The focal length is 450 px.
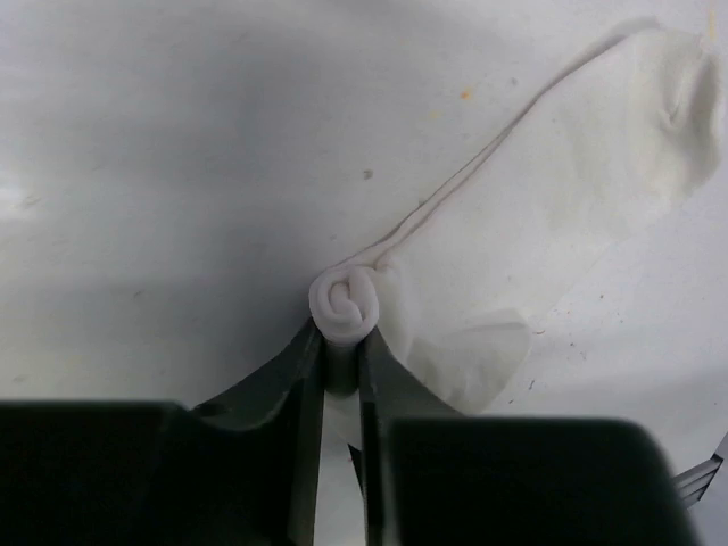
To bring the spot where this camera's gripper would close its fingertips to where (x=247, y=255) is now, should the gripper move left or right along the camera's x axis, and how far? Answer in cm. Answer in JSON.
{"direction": "left", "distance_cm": 2.8}

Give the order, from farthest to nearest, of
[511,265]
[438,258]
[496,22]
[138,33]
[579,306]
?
[579,306]
[511,265]
[438,258]
[496,22]
[138,33]

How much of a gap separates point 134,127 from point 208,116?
0.058 ft

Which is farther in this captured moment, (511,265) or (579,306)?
(579,306)

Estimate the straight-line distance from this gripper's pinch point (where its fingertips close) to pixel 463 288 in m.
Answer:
0.059

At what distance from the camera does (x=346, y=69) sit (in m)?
0.125

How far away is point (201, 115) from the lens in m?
0.111

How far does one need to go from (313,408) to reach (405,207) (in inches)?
2.96

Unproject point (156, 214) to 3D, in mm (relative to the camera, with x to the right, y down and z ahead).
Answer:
(-54, -16, 116)

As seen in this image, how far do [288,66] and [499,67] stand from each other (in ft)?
0.249

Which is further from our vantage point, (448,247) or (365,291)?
(448,247)

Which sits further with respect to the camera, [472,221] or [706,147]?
[706,147]

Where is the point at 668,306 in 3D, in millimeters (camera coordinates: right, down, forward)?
(208, 21, 300)

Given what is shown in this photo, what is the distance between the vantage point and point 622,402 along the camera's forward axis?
0.331m

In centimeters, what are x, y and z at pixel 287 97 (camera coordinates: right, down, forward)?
(-2.0, -4.8, 12.0)

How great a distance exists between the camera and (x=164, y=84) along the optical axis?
104 millimetres

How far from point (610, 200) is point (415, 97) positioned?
0.380 ft

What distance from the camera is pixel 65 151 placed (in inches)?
3.94

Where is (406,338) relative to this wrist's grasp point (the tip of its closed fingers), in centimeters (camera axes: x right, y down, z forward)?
(2.3, 0.7, 2.4)

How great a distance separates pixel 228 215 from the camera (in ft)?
0.411

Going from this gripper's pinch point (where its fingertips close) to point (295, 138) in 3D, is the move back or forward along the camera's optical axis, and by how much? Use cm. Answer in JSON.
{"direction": "back", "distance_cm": 2.4}

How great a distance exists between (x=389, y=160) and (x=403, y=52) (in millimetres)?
32

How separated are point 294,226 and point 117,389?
7.1 cm

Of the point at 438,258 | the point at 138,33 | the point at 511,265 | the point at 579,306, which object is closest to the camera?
the point at 138,33

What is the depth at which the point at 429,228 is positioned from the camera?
6.39 inches

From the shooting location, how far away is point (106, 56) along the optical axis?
0.317 ft

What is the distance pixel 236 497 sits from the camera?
57mm
